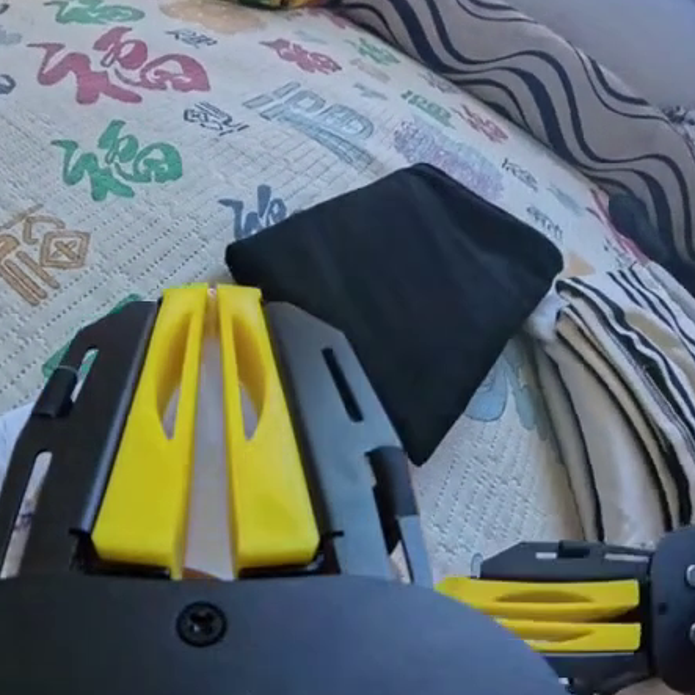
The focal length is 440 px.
Find the distance between the surface at [516, 231] and the camera.
Answer:
Roughly 17.3 in from the viewpoint.
In the actual world, the surface at [516, 231] is how far from the surface at [317, 87]?
Answer:
14.1 in or so.
What distance separates the surface at [63, 47] from the camera?
Answer:
I'd estimate 15.5 in.
Estimate the camera's range to the surface at [327, 14].
Answer:
Estimated at 33.5 in.
For this image, determine the depth of the surface at [134, 0].
Answer:
21.8 in, roughly.
is the surface at [499, 468] further away than 8.9 in from cam
Answer:
yep
Where along the depth axis is the surface at [380, 113], counting from the camera?
Answer:
23.7 in or so.
Measure the straight-line distance from the surface at [327, 14] to the surface at [499, 468].
Answer:
~39.4 in
